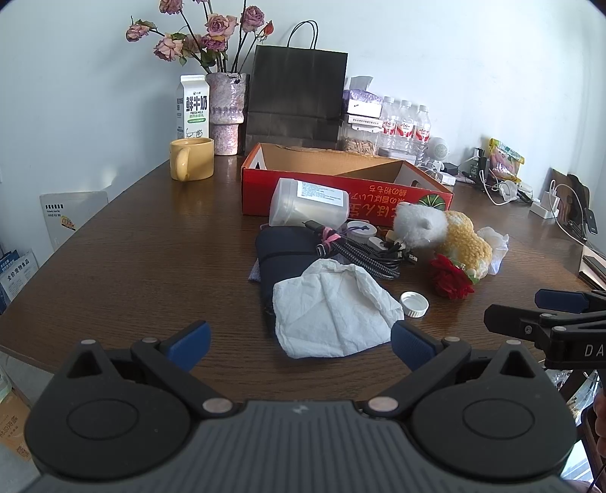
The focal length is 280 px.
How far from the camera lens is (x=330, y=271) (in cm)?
22.7

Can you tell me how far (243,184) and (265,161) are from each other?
0.728ft

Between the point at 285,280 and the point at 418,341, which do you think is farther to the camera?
the point at 285,280

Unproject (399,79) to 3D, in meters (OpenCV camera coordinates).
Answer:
(0.310, -0.545, 0.731)

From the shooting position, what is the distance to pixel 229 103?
2.159ft

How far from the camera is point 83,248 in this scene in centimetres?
29.0

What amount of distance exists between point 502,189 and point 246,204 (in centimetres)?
85.3

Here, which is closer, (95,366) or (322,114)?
(95,366)

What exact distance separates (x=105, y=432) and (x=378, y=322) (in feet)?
0.680

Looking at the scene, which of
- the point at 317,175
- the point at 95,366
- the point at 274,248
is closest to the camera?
the point at 95,366

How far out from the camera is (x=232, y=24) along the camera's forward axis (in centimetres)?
48.9

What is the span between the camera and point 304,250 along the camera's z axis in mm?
265

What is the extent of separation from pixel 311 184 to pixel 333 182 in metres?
0.071

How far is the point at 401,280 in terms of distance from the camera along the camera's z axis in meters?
0.302

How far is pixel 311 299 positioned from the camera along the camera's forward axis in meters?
0.211

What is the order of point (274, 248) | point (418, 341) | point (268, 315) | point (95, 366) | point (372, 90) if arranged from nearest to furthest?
point (95, 366) → point (418, 341) → point (268, 315) → point (274, 248) → point (372, 90)

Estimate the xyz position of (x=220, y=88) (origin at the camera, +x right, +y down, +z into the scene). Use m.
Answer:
(-0.211, -0.430, 0.628)

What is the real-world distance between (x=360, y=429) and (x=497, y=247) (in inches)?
14.06

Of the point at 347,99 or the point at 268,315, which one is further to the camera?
the point at 347,99

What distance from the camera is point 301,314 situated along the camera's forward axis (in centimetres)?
20.4

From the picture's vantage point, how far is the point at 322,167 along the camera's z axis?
1.920 ft

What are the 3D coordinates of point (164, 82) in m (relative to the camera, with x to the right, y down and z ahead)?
(-0.426, -0.532, 0.692)
